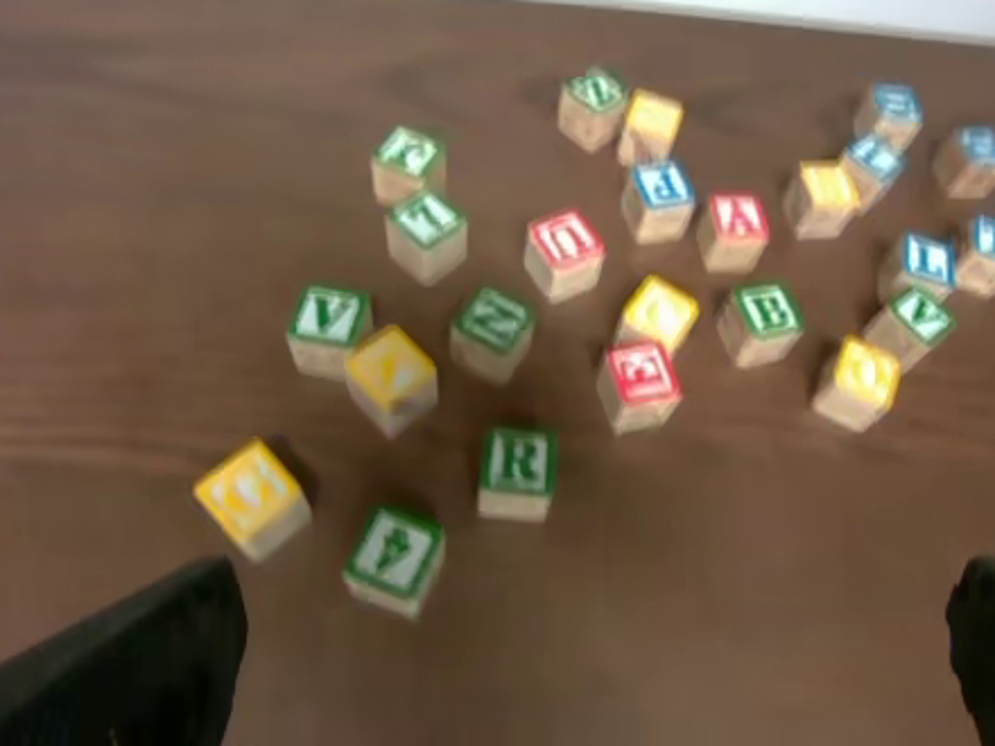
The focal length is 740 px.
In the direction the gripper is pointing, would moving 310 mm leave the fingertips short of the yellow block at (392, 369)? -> no
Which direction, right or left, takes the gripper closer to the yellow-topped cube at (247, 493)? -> left
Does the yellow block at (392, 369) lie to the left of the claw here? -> yes
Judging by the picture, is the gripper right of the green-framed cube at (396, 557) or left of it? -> right
